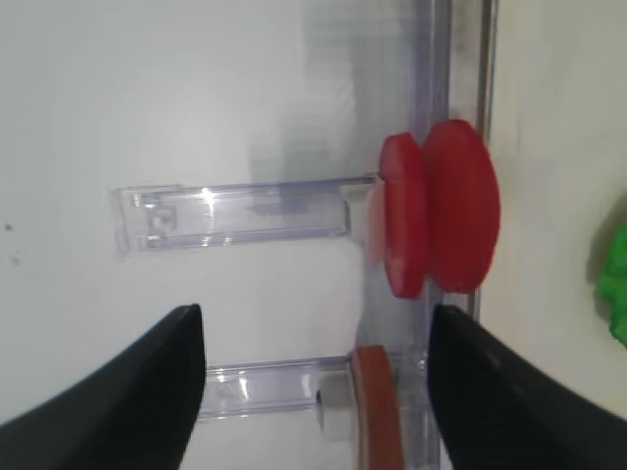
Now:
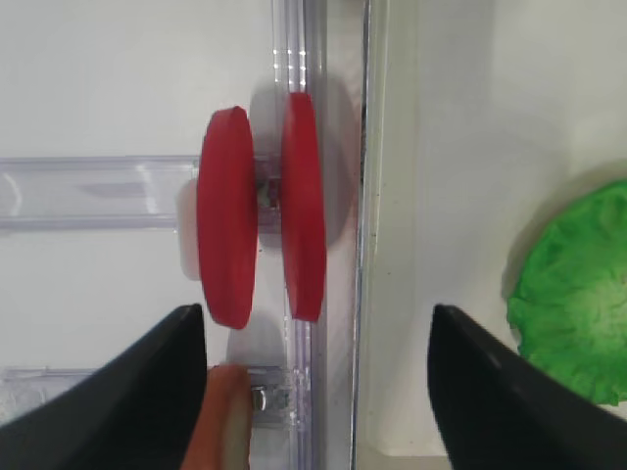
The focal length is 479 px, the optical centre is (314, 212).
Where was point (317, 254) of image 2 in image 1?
[497, 231]
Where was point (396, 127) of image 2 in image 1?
[502, 147]
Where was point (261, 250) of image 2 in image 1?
hidden
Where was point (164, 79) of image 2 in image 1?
[326, 121]
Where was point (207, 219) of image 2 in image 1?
[421, 210]
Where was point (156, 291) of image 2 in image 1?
[309, 290]
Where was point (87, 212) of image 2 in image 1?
[259, 228]
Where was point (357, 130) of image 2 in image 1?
hidden
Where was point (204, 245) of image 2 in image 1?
[420, 228]
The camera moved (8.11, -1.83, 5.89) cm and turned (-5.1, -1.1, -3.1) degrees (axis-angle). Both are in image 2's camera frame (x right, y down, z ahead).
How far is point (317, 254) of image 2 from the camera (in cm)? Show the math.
Same point in image 1: (497, 231)
Lens distortion: small
Without the rotation = (497, 231) rotated by (5.1, 1.1, 3.1) degrees = (507, 199)
Shift in x = 507 - 317 = 190 px
Pixels from centre = 507 - 314 = 193 px
Depth = (focal length * move right - pixels from centre * move ahead) / shift = (479 * 8.11 - 193 * 5.89) / 190 = (3884.69 - 1136.77) / 190 = 2747.92 / 190 = 14.5 cm
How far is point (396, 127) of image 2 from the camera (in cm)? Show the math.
Same point in image 1: (502, 147)
Lens distortion: small
Without the rotation = (502, 147) rotated by (5.1, 1.1, 3.1) degrees = (520, 113)
Shift in x = 520 - 396 = 124 px
Pixels from centre = 520 - 314 = 206 px
Depth = (focal length * move right - pixels from centre * move ahead) / shift = (479 * 8.11 - 206 * 5.89) / 124 = (3884.69 - 1213.34) / 124 = 2671.35 / 124 = 21.5 cm
